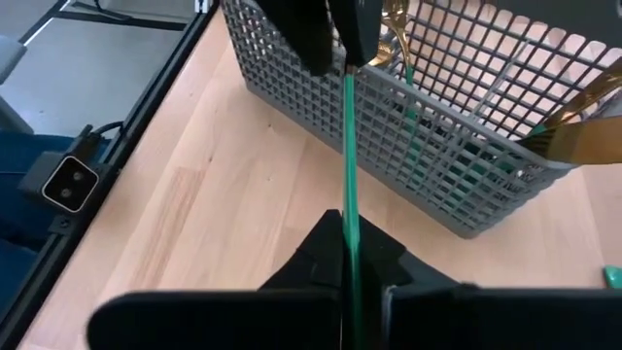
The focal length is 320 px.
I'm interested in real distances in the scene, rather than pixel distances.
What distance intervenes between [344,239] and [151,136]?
34.5 centimetres

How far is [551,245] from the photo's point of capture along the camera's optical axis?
278mm

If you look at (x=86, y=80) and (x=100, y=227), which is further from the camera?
(x=86, y=80)

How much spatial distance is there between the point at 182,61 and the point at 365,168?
11.52 inches

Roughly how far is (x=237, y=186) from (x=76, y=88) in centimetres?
171.5

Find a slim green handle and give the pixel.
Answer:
[349,146]

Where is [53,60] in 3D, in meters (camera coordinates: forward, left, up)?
(1.687, 1.382, 0.608)

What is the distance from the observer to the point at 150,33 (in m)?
1.774

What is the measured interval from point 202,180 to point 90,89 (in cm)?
162.8

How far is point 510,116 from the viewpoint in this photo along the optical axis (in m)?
0.257

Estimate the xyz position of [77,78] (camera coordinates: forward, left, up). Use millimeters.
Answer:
(1605, 1195, 489)

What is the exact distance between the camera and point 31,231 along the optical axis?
61.8 centimetres

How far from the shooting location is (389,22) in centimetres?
24.6

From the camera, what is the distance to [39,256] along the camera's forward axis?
29.1 cm

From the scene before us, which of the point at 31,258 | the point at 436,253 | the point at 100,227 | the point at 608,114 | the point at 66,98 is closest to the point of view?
the point at 608,114

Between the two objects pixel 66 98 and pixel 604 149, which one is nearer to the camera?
pixel 604 149

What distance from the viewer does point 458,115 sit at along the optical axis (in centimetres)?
18.9

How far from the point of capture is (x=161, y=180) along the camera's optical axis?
13.05 inches

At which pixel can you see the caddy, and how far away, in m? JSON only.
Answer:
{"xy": [507, 183], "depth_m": 0.203}
